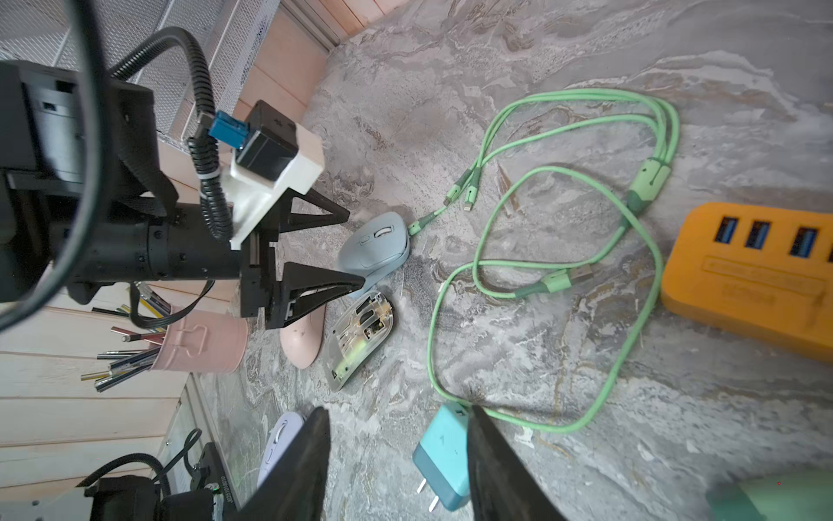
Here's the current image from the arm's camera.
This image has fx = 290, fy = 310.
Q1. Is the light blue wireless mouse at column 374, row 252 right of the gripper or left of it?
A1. left

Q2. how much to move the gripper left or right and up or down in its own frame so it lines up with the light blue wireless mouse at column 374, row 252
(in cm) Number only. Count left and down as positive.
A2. [2.9, 4.4]

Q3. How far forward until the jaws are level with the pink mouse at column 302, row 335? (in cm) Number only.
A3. 20.4

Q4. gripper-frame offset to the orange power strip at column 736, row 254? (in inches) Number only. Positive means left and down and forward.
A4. [-5.9, -1.2, 2.2]

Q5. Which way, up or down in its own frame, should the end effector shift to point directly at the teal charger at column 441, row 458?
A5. down

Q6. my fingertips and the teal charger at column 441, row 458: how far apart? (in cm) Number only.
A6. 12.6

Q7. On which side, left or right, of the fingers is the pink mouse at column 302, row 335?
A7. left

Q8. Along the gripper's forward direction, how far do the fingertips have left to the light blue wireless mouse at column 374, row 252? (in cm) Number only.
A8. 21.2

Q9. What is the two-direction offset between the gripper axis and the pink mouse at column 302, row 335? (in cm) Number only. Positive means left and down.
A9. [11.7, 14.2]

